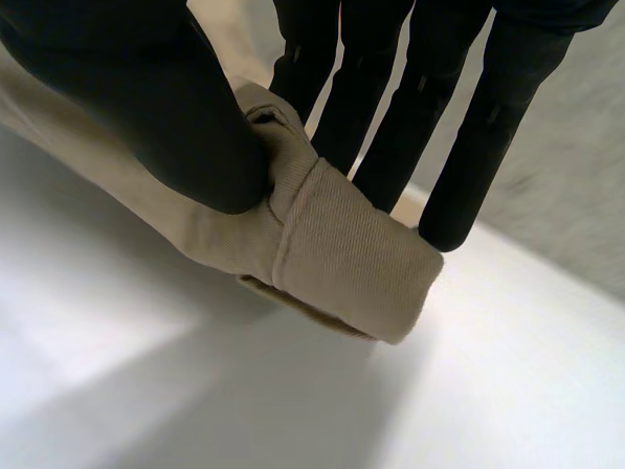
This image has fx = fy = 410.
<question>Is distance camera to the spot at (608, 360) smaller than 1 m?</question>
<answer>yes</answer>
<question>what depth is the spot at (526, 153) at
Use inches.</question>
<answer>20.8</answer>
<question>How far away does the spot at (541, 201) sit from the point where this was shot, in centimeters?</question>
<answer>53.1</answer>
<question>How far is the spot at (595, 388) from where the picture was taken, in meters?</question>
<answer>0.374</answer>
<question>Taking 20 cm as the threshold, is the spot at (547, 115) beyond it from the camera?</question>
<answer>yes</answer>
